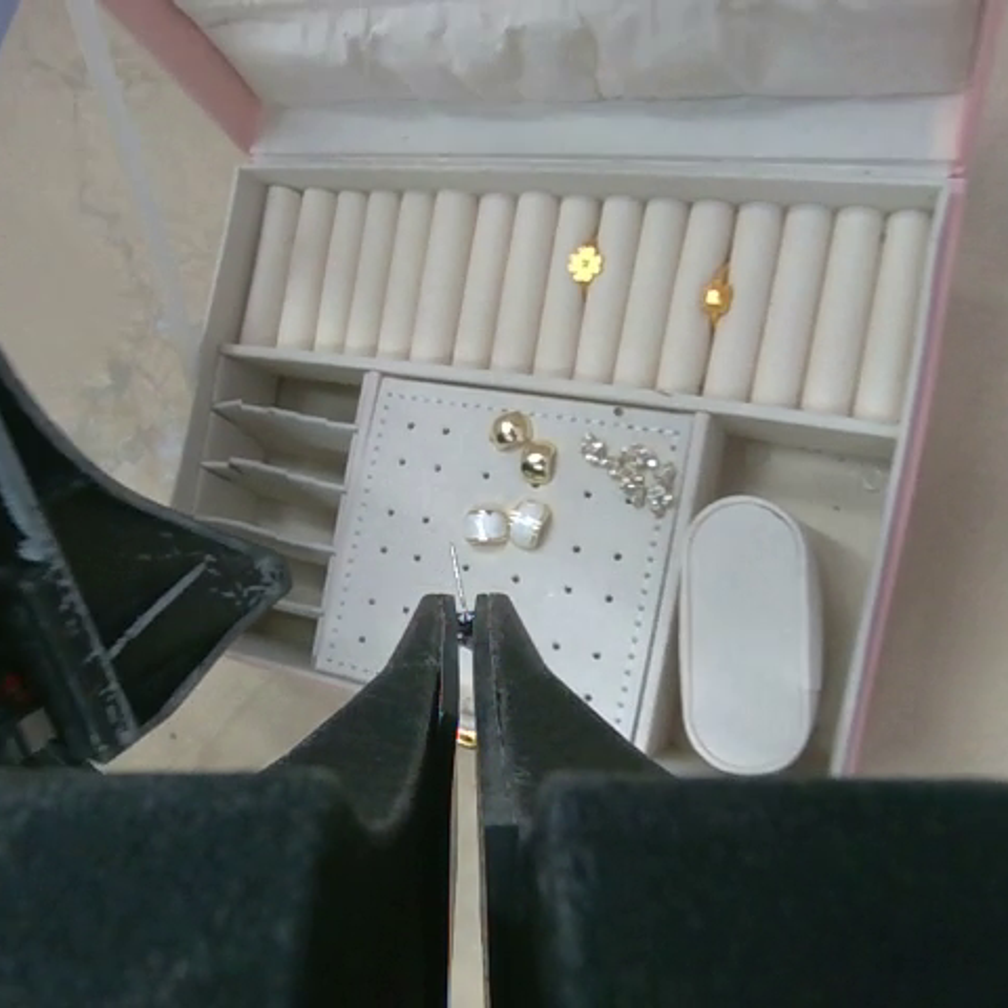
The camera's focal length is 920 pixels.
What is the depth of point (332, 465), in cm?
32.1
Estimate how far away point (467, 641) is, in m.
0.120
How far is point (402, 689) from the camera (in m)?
0.101
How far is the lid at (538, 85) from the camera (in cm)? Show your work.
Actual size ≈ 22.8 cm
Edge pixels: (183, 85), (975, 85)
Apparent size = 975 - 183 = 792 px
Distance = focal length × actual size / apparent size = 920 × 22.8 / 792 = 26.5 cm
